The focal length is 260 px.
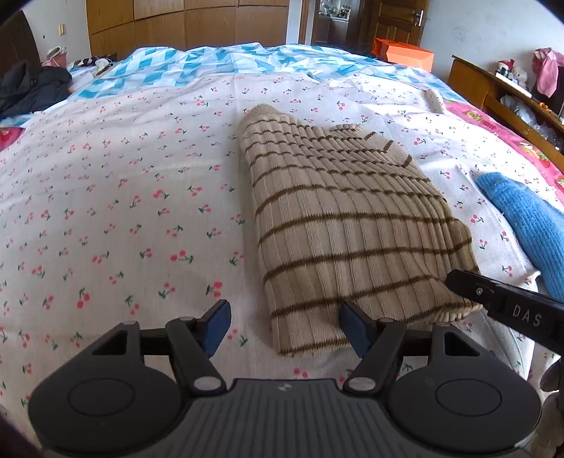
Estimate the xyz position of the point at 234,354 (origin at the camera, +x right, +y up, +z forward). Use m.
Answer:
(-0.033, -0.074, 0.163)

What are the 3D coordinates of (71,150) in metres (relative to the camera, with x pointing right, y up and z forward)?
(-0.337, 0.149, 0.294)

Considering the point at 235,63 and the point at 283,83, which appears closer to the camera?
the point at 283,83

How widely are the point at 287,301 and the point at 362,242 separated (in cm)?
6.3

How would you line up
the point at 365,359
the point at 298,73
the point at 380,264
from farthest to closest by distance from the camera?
the point at 298,73
the point at 380,264
the point at 365,359

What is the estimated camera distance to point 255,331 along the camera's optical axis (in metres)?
0.173

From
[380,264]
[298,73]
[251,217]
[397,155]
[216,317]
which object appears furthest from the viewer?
[298,73]

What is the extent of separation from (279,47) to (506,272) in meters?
1.077

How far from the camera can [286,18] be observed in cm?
160.1

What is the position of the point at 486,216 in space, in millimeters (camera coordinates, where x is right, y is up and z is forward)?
(243, 34, 245)

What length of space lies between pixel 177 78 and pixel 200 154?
0.431 metres

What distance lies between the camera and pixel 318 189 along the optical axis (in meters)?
0.188

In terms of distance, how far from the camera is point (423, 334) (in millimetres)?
85

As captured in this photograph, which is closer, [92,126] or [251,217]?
[251,217]

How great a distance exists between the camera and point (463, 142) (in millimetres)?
394

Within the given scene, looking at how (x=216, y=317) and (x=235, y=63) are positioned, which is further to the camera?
(x=235, y=63)

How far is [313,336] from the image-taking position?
0.146 meters

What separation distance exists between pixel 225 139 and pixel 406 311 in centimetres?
29.1

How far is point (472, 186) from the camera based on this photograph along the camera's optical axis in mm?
275

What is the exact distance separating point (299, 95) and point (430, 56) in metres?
1.017

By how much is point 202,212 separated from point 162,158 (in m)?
0.123

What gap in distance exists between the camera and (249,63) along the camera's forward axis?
0.581 metres

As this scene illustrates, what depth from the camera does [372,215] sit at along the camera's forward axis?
180mm
